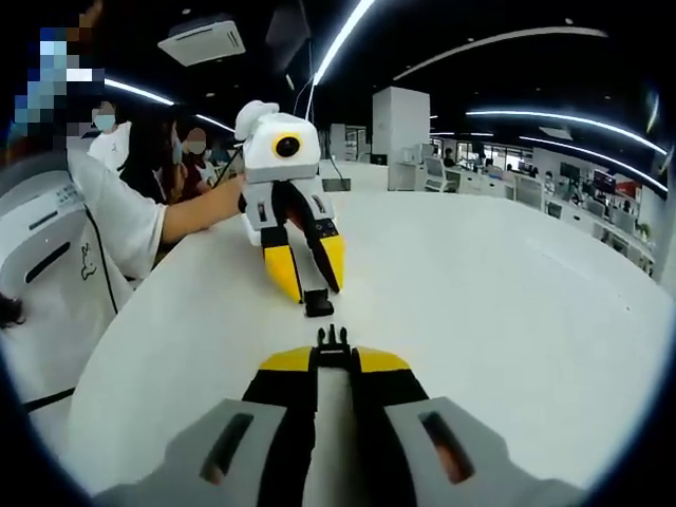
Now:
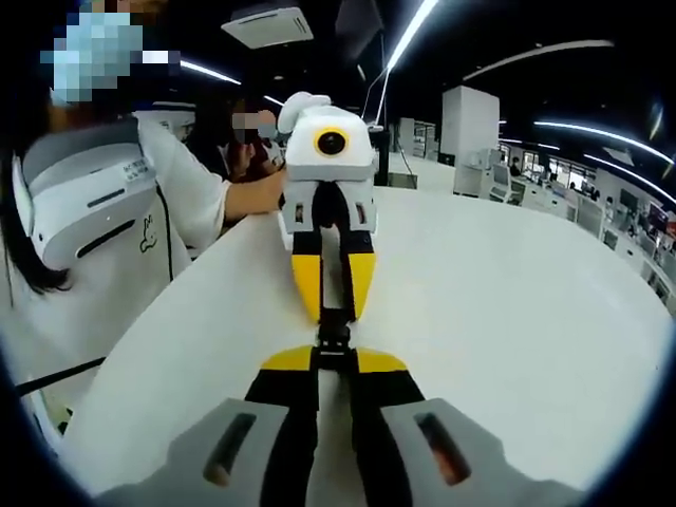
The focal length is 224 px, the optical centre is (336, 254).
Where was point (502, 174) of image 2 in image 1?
[435, 167]
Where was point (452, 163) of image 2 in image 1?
[385, 162]
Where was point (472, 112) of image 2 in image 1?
[403, 111]
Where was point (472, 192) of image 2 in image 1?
[408, 187]
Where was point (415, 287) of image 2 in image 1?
[347, 280]
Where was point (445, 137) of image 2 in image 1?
[376, 138]
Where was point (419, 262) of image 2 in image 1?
[350, 257]
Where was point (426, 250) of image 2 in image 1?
[356, 246]
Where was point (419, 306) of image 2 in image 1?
[353, 296]
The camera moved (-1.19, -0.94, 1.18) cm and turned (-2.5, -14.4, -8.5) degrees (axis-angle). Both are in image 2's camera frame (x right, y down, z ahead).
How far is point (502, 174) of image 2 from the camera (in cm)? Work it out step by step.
Match in image 1: (435, 167)
Lens distortion: too large to triangulate
Depth ≈ 252.5 cm
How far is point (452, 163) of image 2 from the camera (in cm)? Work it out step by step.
Match in image 1: (385, 162)
Lens distortion: too large to triangulate
Depth ≈ 417.5 cm
